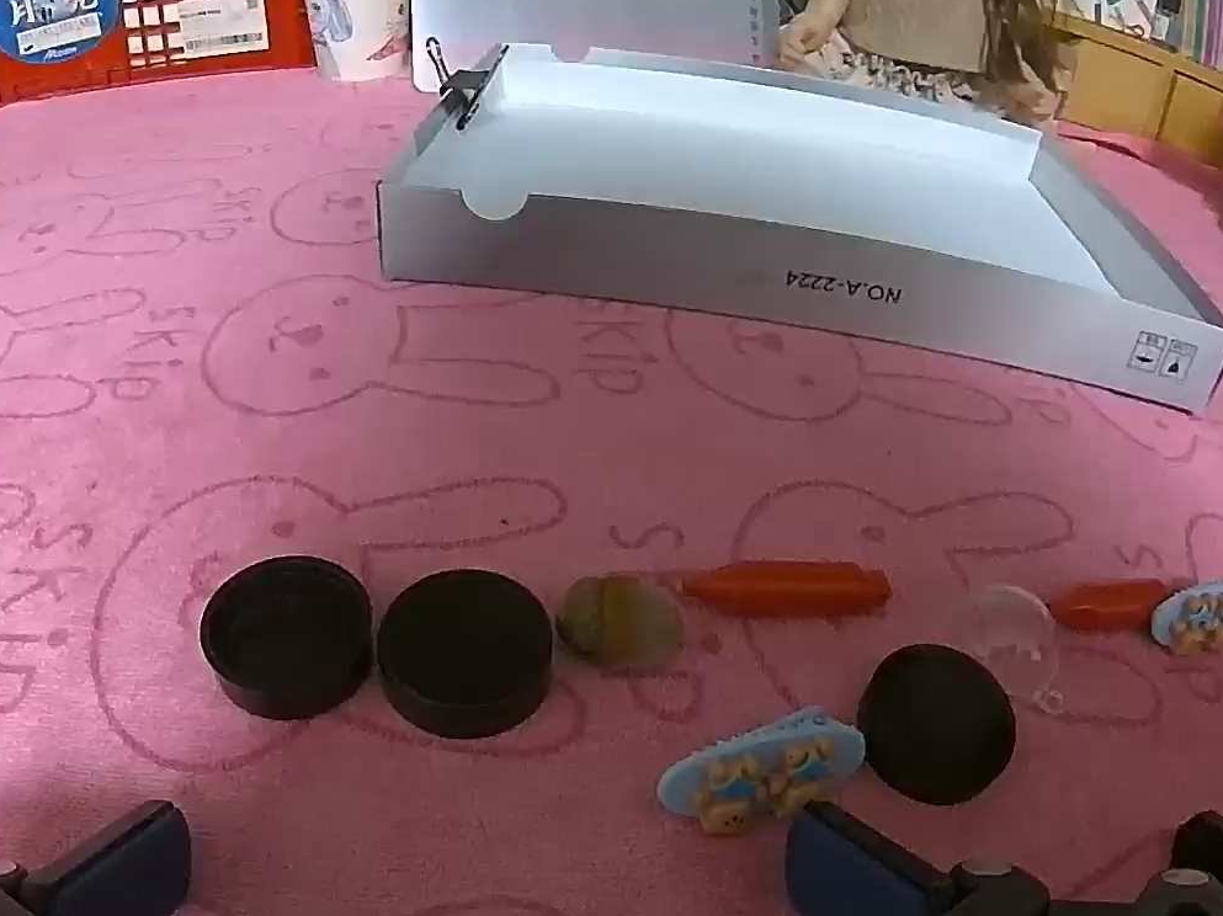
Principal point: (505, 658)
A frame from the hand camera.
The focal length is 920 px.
**Give me the signed offset of the red peg from the camera along each of the axes x forward, y left, z up, in cm.**
[18.7, -6.2, 0.0]

**Could you estimate the x, y, z coordinates of the blue bear clip relative to the camera? I'd like them in cm, and the axes are x forward, y left, z up.**
[15.3, -4.6, -3.2]

**position of the walnut wrt camera, x forward, y left, z up, units cm?**
[17.5, -2.4, -0.6]

